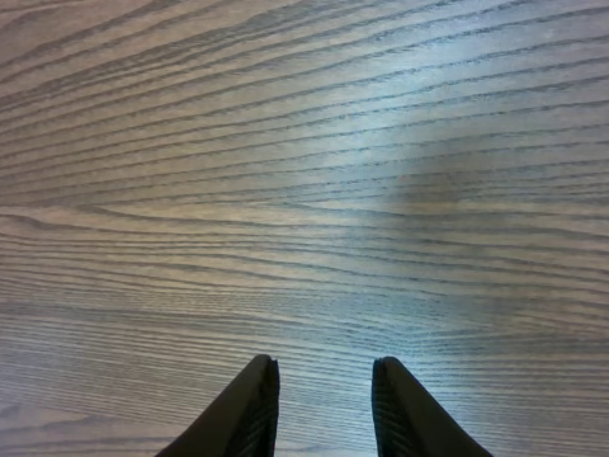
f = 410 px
Q1. If I'm looking through this camera, how far away is the surface at (x=310, y=33)? (Unit: cm) Reply in plain English.
A1. 21.1 cm.

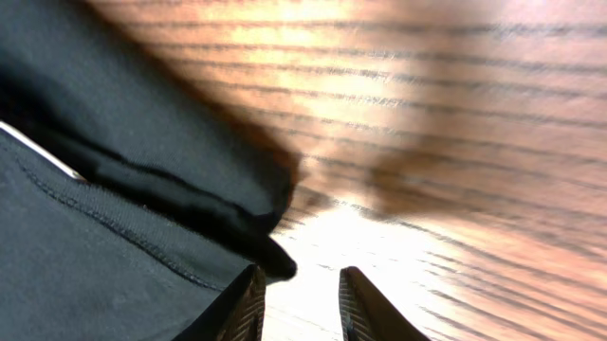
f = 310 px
Q2. If I'm looking through this camera, how far away is the surface at (x=463, y=188)? (Unit: cm) Reply in plain English.
A2. 9.7 cm.

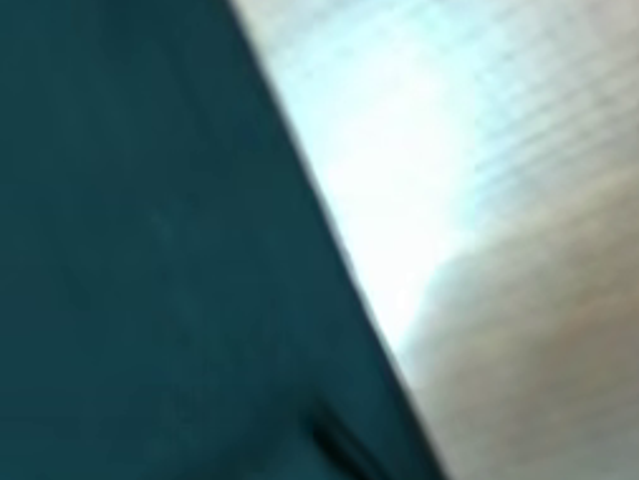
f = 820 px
Q3. If I'm looking through this camera, how far away is the surface at (x=584, y=314)? (Unit: cm) Reply in plain English.
A3. 20.0 cm.

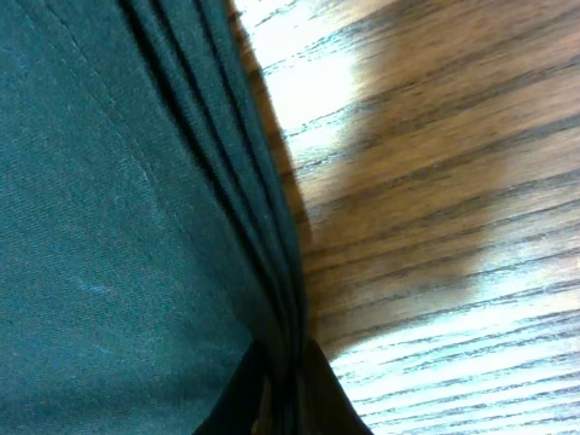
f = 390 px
Q4. If I'm looking through this camera, how far away is the surface at (x=514, y=257)? (Unit: cm) Reply in plain English.
A4. 7.7 cm.

